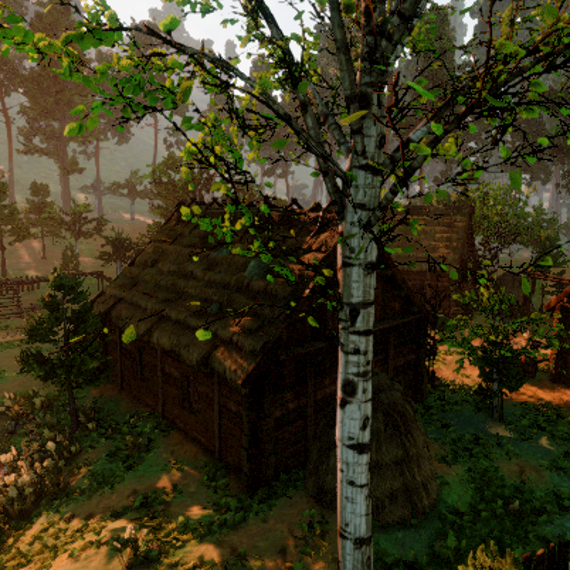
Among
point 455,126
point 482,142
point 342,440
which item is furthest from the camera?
point 482,142

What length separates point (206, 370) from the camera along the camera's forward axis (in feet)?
47.3

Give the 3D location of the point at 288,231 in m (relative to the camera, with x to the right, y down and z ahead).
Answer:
(0.21, -1.96, 16.32)

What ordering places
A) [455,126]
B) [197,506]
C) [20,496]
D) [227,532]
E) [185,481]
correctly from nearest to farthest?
[455,126]
[227,532]
[197,506]
[185,481]
[20,496]

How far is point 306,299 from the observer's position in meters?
13.5

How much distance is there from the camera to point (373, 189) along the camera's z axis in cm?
640

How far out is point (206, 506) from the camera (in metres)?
12.7

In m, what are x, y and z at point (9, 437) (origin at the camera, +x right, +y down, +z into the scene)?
(-10.58, 5.83, 19.98)

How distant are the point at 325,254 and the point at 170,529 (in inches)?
314

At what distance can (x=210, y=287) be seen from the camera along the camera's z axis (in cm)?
1706

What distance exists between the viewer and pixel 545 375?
67.8ft

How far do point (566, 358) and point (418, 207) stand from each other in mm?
19569

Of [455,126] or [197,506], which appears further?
[197,506]

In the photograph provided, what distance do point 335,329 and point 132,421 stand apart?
28.7ft

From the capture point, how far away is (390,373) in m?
16.9

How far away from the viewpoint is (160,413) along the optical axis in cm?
1827

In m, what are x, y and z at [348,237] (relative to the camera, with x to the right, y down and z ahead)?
(0.79, -0.59, 5.44)

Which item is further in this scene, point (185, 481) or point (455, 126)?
point (185, 481)

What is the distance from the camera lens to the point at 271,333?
1328 centimetres

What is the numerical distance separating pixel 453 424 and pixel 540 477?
3525mm

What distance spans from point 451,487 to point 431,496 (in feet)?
4.02

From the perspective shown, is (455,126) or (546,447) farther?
(546,447)

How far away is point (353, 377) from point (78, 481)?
12343mm
